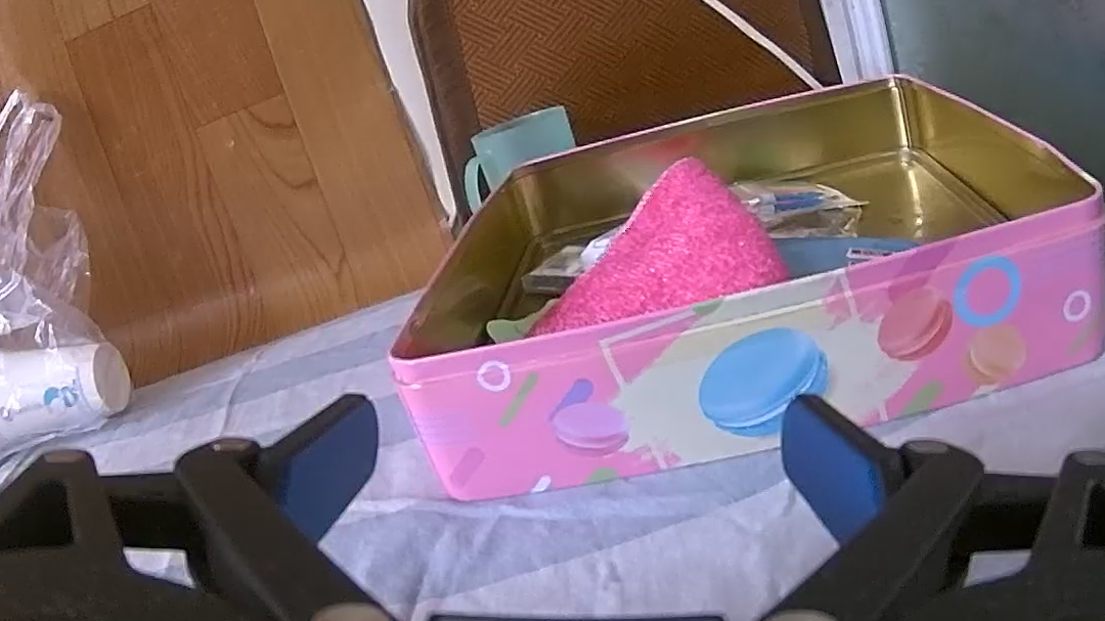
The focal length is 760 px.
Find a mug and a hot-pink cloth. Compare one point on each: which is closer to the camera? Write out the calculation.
Mug: pixel (527, 148), depth ≈ 55.0 cm
Hot-pink cloth: pixel (675, 261), depth ≈ 34.8 cm
Comparison: 34.8 < 55.0
Closer: hot-pink cloth
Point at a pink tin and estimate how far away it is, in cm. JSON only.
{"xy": [757, 379], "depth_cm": 27.0}
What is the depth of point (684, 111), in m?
0.61
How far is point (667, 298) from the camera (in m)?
0.33
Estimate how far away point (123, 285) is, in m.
0.56
